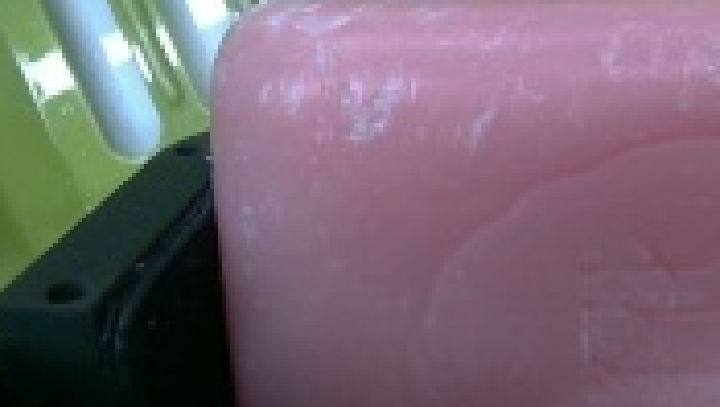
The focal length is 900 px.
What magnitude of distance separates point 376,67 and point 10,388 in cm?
3.6

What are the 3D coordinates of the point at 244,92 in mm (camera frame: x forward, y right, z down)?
(69, -8, -8)

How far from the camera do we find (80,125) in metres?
0.16

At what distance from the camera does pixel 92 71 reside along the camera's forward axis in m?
0.16

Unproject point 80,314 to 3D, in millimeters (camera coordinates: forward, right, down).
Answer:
(69, -19, 8)

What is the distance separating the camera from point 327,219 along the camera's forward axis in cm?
6.9

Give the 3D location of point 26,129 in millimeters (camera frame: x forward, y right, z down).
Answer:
(160, -53, -12)

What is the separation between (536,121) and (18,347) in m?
0.04

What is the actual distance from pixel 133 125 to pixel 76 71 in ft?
0.04

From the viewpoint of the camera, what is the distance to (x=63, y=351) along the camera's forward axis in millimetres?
70

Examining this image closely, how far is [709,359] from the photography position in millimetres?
66

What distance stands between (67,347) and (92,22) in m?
0.10

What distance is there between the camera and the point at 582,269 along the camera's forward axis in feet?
0.22

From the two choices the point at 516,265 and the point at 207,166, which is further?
the point at 207,166

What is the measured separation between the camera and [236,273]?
0.246ft

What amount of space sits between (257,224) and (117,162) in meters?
0.09

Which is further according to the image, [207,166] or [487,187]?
[207,166]

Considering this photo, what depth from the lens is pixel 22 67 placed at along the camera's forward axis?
0.16 m

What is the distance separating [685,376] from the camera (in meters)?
0.07

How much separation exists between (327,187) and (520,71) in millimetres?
17

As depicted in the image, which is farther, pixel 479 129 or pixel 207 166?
pixel 207 166
